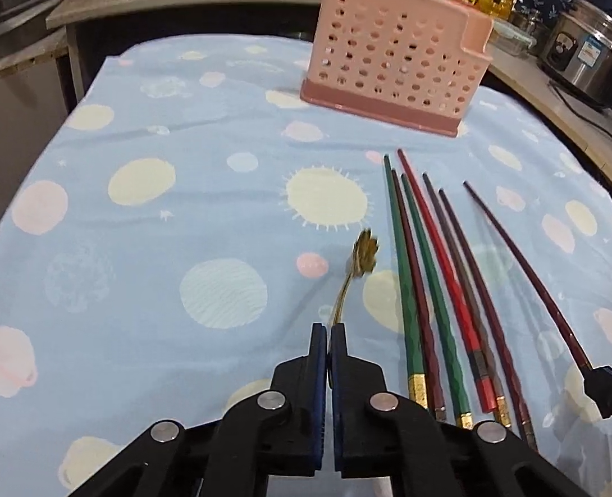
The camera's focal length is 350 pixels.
From the lens, the spot at (403, 448) is about 6.1 centimetres away.
Weighing the spot at (74, 96) against the spot at (144, 368) for camera distance, the nearer is the spot at (144, 368).
The depth of the spot at (337, 285) is 20.5 centimetres.
When the spot at (221, 355) and the spot at (334, 133) are compared by distance to the camera, the closer is the spot at (221, 355).
The distance from the camera to the spot at (347, 20) is 26.9 centimetres.
